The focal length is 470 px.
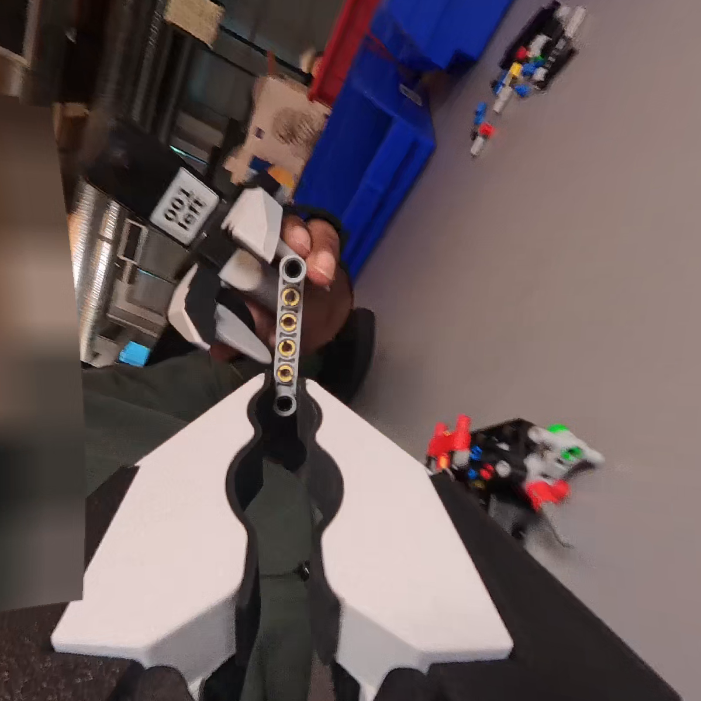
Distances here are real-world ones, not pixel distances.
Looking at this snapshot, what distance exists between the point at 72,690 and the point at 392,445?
0.236 feet

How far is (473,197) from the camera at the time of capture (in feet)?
1.24

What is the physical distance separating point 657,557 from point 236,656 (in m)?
0.23

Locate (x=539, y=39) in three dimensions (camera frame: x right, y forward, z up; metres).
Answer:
(0.121, 0.378, 0.201)

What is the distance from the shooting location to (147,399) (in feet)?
1.53

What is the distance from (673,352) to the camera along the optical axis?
0.16 m

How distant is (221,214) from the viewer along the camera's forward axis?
0.28 m

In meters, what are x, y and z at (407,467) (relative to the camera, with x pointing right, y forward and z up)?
(0.011, 0.096, -0.025)

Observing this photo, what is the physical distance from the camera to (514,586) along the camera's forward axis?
7.1 cm

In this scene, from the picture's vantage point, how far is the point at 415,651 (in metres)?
0.06

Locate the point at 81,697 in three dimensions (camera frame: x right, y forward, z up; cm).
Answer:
(-3.3, 4.7, -4.2)

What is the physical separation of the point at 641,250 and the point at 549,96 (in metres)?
0.18

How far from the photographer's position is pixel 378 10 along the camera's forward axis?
2.179 ft

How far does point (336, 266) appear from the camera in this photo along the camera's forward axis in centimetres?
29.5

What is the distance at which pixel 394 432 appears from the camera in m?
0.31
